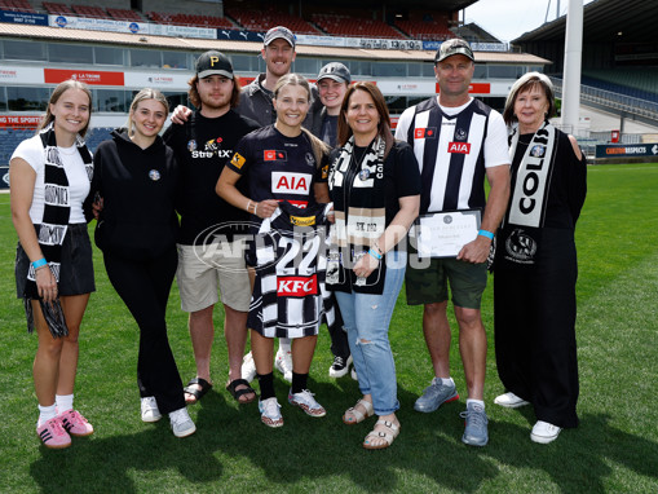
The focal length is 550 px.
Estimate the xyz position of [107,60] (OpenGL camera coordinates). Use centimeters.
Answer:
(-1186, 1002, -2919)

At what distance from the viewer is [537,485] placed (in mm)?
2655

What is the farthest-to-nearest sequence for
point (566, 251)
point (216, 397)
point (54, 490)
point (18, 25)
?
point (18, 25)
point (216, 397)
point (566, 251)
point (54, 490)

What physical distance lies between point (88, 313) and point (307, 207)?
337 cm

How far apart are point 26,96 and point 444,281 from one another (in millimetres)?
29802

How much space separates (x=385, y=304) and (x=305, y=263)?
1.72 ft

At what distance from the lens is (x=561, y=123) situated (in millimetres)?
34214

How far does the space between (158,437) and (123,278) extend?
3.09 ft

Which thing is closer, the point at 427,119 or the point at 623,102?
the point at 427,119

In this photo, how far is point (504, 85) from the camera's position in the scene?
39448 millimetres

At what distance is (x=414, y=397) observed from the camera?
369 cm

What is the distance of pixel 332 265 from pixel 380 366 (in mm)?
623

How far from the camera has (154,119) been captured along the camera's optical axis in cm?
315

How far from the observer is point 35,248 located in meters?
2.87

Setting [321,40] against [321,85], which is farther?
[321,40]

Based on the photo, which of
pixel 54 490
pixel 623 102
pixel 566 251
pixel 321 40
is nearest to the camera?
pixel 54 490

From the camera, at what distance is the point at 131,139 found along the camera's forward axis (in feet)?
10.4

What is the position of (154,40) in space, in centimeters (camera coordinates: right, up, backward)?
(-970, 1146, -3031)

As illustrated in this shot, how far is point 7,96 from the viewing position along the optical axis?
87.9 feet

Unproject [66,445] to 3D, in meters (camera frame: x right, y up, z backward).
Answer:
(-1.47, -1.11, -3.03)

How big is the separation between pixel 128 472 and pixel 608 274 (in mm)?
6046

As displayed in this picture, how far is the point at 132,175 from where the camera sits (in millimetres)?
3098

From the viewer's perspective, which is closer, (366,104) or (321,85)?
(366,104)
